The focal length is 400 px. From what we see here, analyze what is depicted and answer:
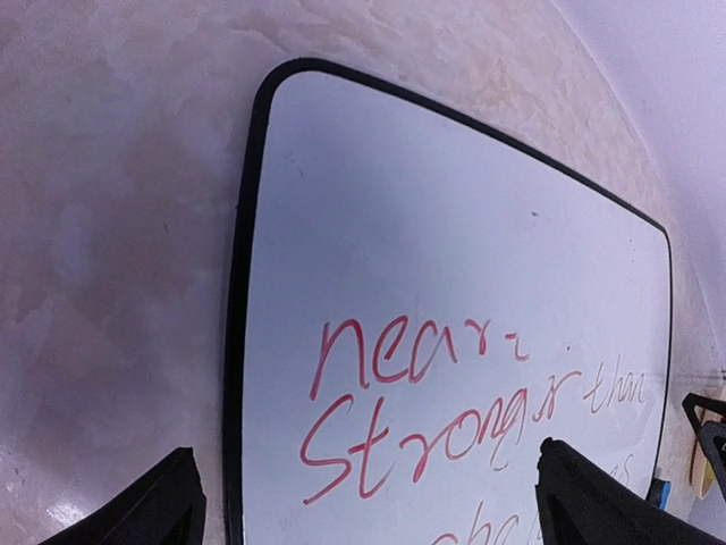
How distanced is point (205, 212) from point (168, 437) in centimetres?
7.5

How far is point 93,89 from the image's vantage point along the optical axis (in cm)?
10.5

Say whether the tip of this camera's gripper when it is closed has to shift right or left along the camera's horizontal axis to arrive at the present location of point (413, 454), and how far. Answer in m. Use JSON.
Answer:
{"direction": "right", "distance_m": 0.020}

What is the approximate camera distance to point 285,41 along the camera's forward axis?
143 millimetres

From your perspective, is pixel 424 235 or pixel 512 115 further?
pixel 512 115

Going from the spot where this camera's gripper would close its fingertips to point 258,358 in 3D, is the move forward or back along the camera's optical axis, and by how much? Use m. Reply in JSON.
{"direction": "forward", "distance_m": 0.034}

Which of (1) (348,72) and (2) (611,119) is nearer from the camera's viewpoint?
(1) (348,72)

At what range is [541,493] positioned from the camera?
9.0cm

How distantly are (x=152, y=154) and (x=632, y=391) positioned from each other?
36.1 centimetres

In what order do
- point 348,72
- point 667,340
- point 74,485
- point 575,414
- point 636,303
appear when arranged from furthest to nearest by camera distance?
point 667,340
point 636,303
point 575,414
point 348,72
point 74,485

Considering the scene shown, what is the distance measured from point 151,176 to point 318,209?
0.197 ft

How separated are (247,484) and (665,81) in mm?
461

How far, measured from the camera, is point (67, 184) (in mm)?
102

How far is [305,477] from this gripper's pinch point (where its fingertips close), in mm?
50

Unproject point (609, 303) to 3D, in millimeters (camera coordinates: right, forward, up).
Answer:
(178, 252, -22)

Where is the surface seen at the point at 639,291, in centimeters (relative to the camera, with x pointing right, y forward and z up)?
(23.5, 28.8, -1.5)

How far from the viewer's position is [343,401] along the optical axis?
0.466ft

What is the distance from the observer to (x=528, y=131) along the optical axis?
21.7 centimetres

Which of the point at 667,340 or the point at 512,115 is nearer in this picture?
the point at 512,115

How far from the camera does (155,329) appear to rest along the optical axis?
0.374ft

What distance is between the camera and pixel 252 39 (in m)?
0.135

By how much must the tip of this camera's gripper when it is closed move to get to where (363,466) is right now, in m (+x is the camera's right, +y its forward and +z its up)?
(-0.001, 0.050, -0.024)

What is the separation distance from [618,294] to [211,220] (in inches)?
11.08

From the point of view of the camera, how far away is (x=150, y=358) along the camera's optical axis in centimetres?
11.2

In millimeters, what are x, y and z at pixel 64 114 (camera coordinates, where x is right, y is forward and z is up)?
(-100, 100, 53)

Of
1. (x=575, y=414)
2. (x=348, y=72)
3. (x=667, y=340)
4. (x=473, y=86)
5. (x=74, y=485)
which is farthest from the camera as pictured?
(x=667, y=340)
